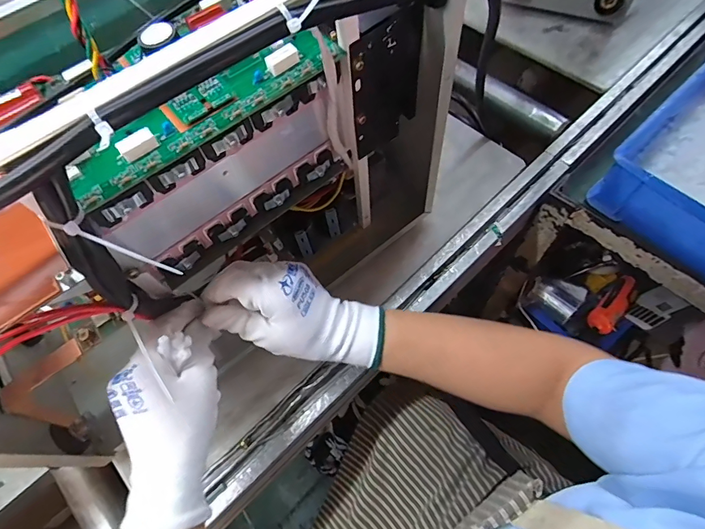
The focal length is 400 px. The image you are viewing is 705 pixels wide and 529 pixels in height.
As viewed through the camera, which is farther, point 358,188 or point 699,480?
point 358,188

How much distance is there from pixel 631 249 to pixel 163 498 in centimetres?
53.3

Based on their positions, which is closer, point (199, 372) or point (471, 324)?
point (199, 372)

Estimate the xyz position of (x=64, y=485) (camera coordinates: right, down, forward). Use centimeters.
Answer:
(-30.0, 23.0, 42.2)

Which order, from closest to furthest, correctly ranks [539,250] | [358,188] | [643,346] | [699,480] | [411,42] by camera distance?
[699,480]
[411,42]
[358,188]
[539,250]
[643,346]

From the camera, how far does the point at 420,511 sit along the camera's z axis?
51.5 cm

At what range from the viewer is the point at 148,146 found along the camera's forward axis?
25.1cm

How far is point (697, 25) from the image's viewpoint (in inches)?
25.60

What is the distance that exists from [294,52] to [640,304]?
0.777 m

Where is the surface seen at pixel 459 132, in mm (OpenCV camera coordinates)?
(153, -189, 579)

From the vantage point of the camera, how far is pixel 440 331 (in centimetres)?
36.7

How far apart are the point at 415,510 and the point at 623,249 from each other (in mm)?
416

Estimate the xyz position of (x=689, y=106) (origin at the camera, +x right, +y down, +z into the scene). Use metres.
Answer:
(0.411, -0.192, 0.493)

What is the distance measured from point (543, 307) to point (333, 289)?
477 mm

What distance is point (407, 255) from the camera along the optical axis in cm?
49.2

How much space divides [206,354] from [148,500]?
0.336 feet

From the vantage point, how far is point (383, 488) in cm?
54.0

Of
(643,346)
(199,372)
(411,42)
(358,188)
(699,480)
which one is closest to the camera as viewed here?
(699,480)

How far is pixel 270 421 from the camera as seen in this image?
428mm

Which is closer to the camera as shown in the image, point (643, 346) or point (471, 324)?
point (471, 324)

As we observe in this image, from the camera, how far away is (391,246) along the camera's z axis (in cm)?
49.0

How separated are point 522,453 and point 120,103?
23.98 inches

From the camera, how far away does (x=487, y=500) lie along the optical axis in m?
0.492
